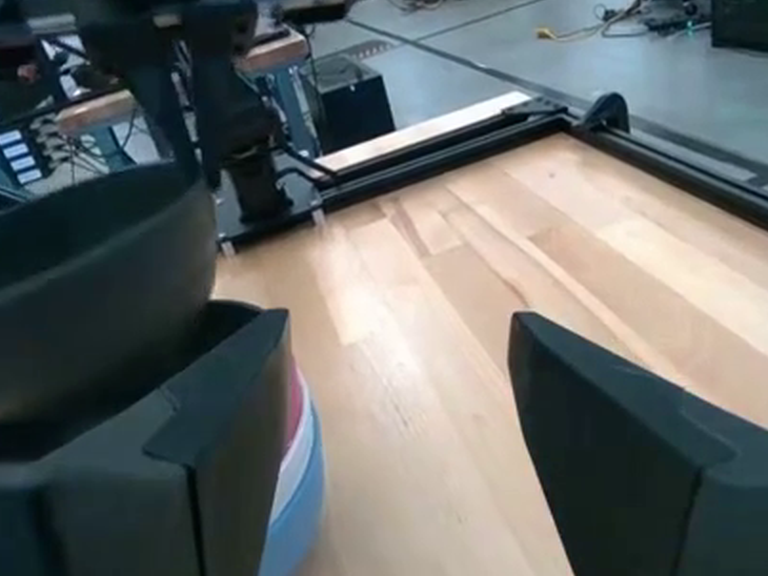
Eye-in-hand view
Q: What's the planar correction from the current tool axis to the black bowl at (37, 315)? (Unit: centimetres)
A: 11.4 left, then 3.9 down
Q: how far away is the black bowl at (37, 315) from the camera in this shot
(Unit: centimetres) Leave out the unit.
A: 20.0
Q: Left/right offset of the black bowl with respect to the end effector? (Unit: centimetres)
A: 11.4 left
